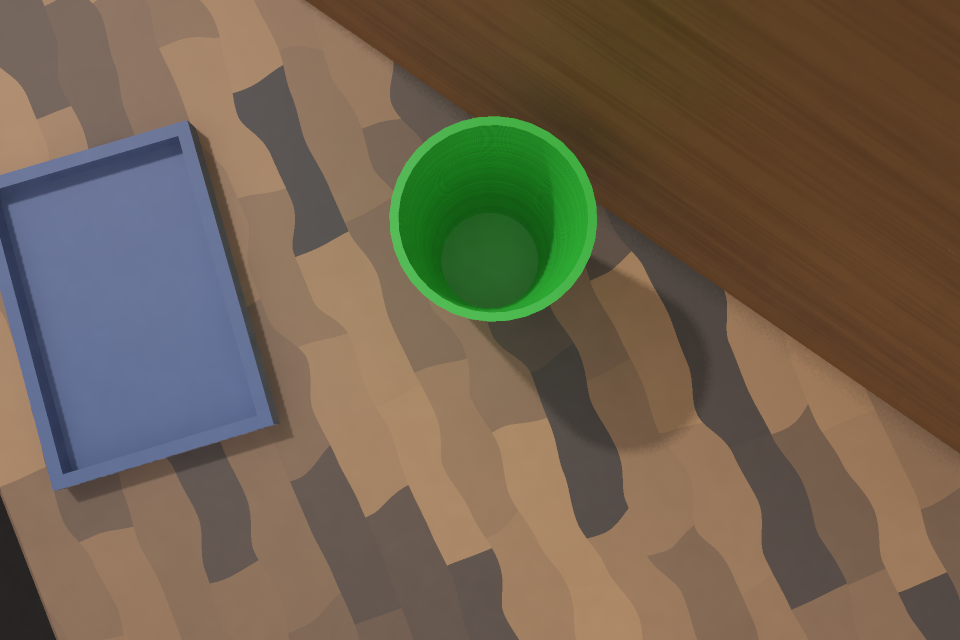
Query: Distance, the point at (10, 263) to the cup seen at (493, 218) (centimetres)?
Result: 21.2 centimetres.
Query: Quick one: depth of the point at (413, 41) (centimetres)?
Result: 36.8 centimetres.
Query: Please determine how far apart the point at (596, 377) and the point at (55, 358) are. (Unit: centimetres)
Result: 23.9 centimetres.
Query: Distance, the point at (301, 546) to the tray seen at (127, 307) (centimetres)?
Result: 13.1 centimetres.
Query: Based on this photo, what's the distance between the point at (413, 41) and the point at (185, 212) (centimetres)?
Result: 12.9 centimetres.
